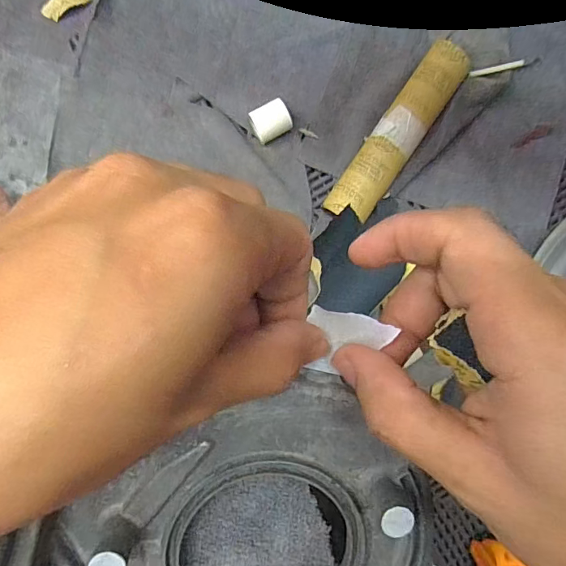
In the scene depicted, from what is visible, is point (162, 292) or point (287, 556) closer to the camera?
point (162, 292)

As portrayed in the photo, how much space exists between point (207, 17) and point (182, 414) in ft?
2.275

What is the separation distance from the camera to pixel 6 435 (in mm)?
81

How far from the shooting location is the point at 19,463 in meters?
0.082

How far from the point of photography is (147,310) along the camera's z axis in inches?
3.61

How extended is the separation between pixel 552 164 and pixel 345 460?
0.704 metres

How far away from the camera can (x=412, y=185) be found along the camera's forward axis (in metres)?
0.686

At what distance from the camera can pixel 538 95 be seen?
2.287 ft

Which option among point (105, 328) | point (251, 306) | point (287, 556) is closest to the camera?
point (105, 328)

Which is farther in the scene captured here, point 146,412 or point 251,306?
point 251,306

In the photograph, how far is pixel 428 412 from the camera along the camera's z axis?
13.8 centimetres

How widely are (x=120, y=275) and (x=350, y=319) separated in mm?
93

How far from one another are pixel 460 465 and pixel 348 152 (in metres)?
0.589

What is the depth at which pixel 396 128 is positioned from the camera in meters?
0.624

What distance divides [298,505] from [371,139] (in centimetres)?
54.1

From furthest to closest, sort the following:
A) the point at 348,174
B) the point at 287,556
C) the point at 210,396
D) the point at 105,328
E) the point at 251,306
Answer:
1. the point at 348,174
2. the point at 287,556
3. the point at 251,306
4. the point at 210,396
5. the point at 105,328

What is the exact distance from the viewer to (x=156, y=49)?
2.115 ft

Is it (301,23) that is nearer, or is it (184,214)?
(184,214)

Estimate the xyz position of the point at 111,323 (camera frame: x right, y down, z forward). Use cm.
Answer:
(-3.4, 0.8, 8.9)

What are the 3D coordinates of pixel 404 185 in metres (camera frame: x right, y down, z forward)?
(0.183, -0.147, 0.680)

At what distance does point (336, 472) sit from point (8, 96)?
70.2 cm

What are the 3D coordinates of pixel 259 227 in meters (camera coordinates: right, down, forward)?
(-0.006, -0.014, 0.113)

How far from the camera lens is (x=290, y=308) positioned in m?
0.156
